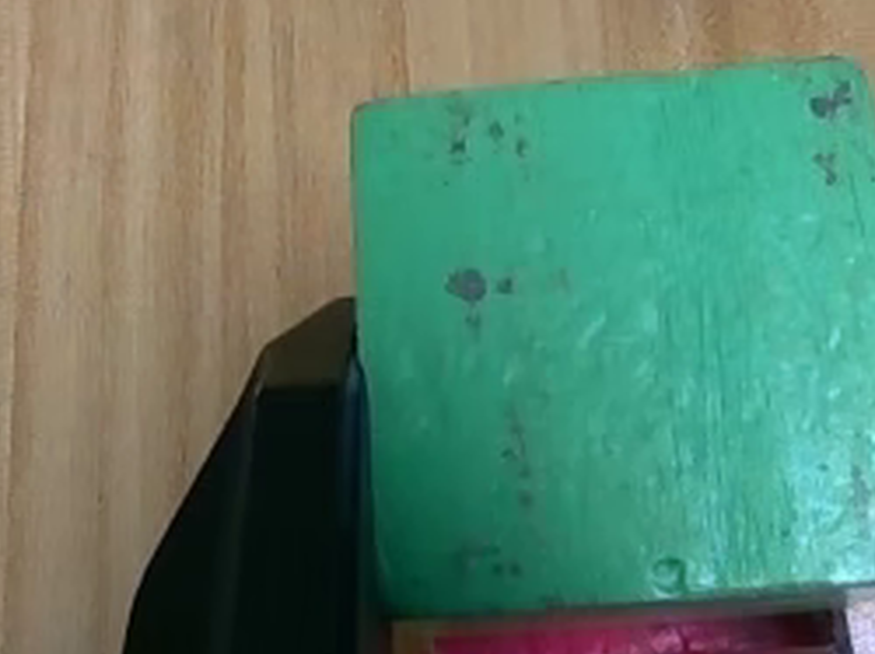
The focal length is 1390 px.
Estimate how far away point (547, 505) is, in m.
0.099
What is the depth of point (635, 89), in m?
0.107
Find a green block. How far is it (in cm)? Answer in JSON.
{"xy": [638, 351], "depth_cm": 10.1}
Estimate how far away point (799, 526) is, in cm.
9.7
